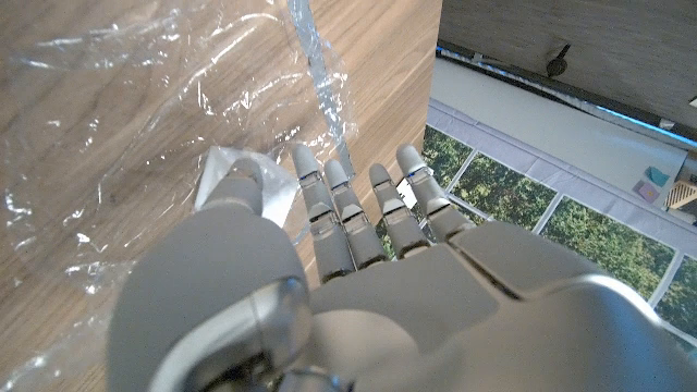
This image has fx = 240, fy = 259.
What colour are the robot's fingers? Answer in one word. Grey
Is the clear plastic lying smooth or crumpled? Crumpled
Is the wrap @ (120, 130) in excess of 4 inches from the lens? Write 1 for yes and 0 for no. 1
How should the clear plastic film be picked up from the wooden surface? Pinch a loose fold and lift gently
Who is nearer to the camera, the surface at (610, 65) or the surface at (485, 75)? the surface at (610, 65)
